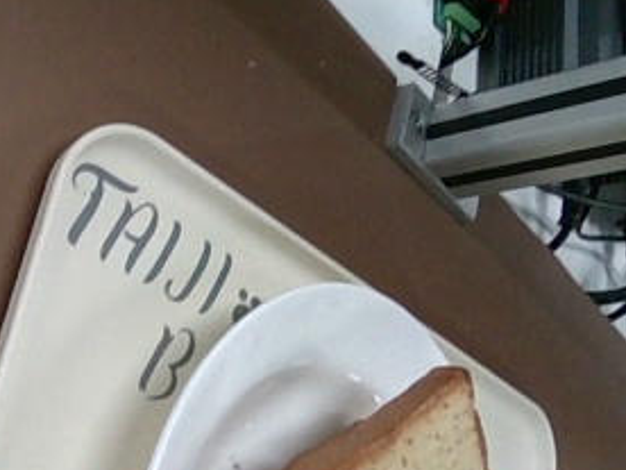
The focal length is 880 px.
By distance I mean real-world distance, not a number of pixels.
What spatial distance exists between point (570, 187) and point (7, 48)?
0.412m

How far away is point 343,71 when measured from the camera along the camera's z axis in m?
0.435

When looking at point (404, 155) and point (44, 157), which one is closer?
point (44, 157)

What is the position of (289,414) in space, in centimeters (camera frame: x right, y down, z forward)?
(-1.0, 7.4, 35.9)

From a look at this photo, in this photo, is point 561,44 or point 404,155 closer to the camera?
point 404,155

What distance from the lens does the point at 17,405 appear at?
0.858ft

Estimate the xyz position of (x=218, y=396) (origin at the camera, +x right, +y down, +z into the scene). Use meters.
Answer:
(-0.034, 0.058, 0.309)

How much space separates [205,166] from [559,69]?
0.840ft

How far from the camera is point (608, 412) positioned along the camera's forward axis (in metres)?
0.645

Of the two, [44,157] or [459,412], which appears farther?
[459,412]

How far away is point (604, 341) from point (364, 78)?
316 millimetres

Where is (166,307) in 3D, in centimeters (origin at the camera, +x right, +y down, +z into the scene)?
(-5.4, 2.7, 31.8)

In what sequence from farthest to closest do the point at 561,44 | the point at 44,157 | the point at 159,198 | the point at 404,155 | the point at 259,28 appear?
the point at 561,44 > the point at 404,155 > the point at 259,28 > the point at 159,198 > the point at 44,157

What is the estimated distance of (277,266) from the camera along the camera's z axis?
36.9cm

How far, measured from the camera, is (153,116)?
33.1 centimetres

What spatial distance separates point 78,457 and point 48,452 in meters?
0.012

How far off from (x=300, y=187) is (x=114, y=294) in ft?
0.398

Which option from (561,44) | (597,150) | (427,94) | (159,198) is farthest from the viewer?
(561,44)

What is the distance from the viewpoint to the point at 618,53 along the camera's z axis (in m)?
0.591

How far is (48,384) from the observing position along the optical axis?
27.2cm

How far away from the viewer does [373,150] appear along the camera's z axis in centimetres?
44.5

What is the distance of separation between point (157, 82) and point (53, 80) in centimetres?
4.8

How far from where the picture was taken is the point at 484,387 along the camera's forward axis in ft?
1.601
